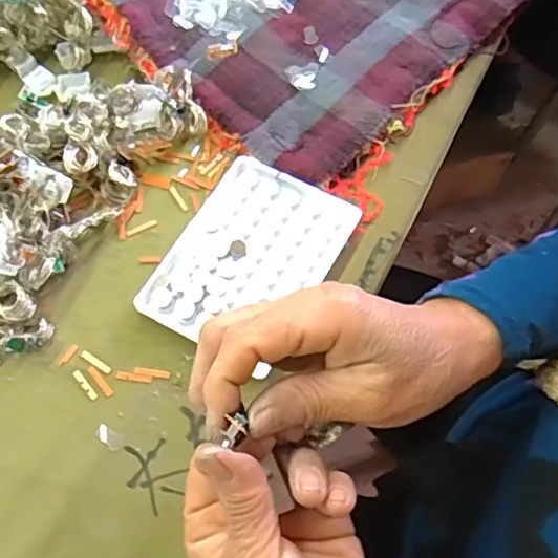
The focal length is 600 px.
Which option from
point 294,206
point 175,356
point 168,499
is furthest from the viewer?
point 294,206

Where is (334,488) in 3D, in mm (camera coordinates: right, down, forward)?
(22, 87, 257)

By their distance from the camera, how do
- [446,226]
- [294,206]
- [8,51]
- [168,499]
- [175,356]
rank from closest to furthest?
[168,499], [175,356], [294,206], [8,51], [446,226]

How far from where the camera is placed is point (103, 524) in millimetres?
327

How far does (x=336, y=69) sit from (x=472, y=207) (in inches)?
35.55

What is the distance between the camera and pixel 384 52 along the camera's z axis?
44.6 centimetres

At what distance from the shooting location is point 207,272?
0.374m

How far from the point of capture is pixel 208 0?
0.466 metres

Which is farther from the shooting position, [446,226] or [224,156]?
[446,226]

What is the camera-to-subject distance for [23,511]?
1.079 feet

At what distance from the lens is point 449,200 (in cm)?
126.2

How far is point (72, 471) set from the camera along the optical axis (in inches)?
13.23

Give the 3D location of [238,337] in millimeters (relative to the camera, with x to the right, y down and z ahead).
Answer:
(-17, 23, 245)

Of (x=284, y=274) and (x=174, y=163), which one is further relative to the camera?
(x=174, y=163)

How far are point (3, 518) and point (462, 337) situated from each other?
260 millimetres

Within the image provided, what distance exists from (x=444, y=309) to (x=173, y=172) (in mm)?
218

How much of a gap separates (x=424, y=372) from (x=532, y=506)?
0.103 meters

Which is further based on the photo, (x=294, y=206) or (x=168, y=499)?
(x=294, y=206)

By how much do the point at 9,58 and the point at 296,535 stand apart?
400 millimetres

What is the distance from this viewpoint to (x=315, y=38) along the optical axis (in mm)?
454

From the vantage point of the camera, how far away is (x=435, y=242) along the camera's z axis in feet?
4.126

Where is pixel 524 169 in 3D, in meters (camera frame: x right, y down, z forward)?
(0.535, -0.242, 1.352)

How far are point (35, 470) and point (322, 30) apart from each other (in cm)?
36.4
